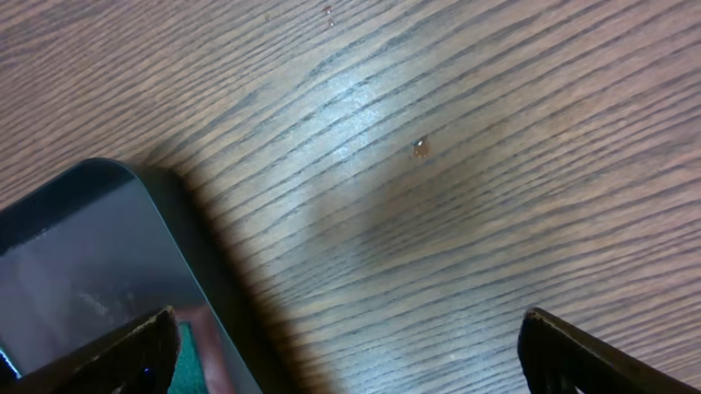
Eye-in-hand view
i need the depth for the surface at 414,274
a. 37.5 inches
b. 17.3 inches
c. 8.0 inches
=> c
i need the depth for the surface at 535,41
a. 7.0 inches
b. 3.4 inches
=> a
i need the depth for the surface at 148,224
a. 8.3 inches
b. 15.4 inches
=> a
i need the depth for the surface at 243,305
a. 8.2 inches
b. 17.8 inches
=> a
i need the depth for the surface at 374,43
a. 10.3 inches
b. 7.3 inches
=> b
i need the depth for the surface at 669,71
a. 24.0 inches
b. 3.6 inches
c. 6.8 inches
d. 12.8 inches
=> c
